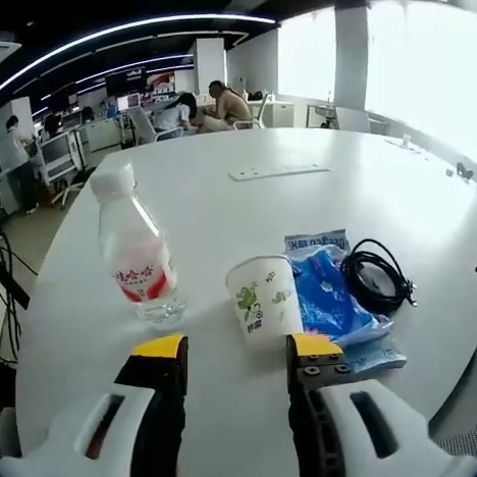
The picture puts the bottle at a depth of 14.2 cm.
The estimated depth of the white paper cup located at <259, 282> from the camera is 19.0 cm.
A straight line from the white power strip located at <250, 173> to the bottle located at <135, 252> would be 43.4 cm long.
The real width of the white paper cup located at <259, 282> is roughly 5.9 cm.
